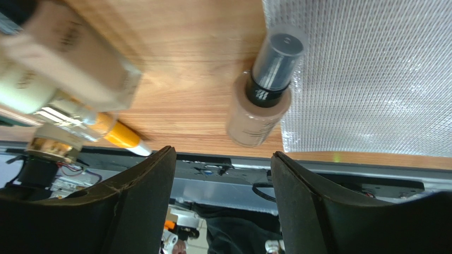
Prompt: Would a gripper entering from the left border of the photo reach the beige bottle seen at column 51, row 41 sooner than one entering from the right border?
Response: yes

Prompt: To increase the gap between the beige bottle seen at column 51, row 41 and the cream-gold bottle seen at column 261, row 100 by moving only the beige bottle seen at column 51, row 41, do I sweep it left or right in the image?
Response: left

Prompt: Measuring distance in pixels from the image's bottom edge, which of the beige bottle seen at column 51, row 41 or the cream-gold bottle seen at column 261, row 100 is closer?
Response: the cream-gold bottle

